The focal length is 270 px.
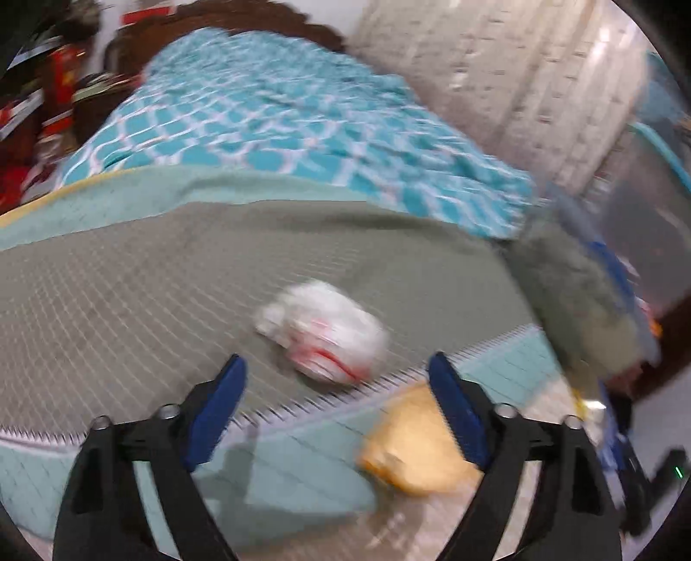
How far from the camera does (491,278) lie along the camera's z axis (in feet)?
1.227

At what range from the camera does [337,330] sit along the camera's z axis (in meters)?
0.172

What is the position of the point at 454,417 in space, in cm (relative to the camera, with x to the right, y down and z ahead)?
(4.1, 4.4, 8.0)

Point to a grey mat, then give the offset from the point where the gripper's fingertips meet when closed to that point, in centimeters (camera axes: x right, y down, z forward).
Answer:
[173, 294], offset (-13.9, -3.2, 6.3)

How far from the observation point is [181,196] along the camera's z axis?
10.03 inches

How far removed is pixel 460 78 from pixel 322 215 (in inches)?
54.82

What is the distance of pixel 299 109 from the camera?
0.616 metres

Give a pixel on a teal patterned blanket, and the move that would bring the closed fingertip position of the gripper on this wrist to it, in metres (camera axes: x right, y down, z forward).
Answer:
[281, 117], offset (-0.142, -0.462, 0.415)

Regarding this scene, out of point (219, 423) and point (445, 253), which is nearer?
point (219, 423)

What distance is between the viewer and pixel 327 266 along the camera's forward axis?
0.893 ft

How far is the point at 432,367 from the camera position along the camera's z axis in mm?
106

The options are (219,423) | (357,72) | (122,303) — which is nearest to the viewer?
(219,423)

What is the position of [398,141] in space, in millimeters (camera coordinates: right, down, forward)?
(157, -391, 611)

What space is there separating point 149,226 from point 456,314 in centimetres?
35.9

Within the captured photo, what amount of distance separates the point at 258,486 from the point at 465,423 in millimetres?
138

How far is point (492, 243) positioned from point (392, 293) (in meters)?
0.338

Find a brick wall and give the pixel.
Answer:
(497, 74)

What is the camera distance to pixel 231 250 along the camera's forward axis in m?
0.242

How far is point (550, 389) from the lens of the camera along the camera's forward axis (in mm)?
269

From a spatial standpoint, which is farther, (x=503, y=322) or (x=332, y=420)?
(x=503, y=322)
